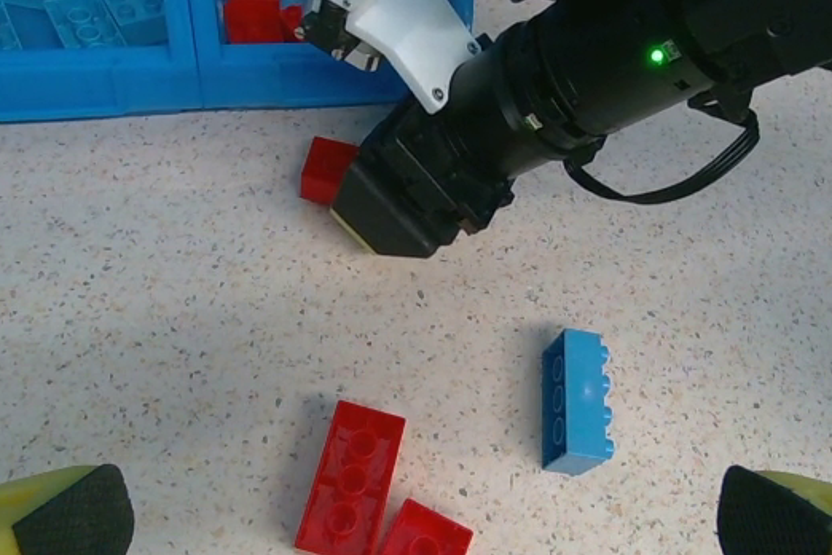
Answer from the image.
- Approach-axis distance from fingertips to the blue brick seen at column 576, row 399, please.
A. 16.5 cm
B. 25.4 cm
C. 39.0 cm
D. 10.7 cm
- A. 16.5 cm
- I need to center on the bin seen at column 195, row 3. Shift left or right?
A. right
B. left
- B. left
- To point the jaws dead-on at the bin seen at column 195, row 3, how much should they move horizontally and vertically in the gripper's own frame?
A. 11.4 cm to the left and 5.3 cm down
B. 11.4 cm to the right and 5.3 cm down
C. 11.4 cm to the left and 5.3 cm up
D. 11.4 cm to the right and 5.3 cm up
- C. 11.4 cm to the left and 5.3 cm up
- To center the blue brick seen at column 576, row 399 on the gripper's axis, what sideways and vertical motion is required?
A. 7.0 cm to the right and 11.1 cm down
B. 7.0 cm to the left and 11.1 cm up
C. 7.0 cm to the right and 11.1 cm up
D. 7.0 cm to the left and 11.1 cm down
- A. 7.0 cm to the right and 11.1 cm down
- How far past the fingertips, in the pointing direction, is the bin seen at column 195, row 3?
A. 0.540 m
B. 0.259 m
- B. 0.259 m
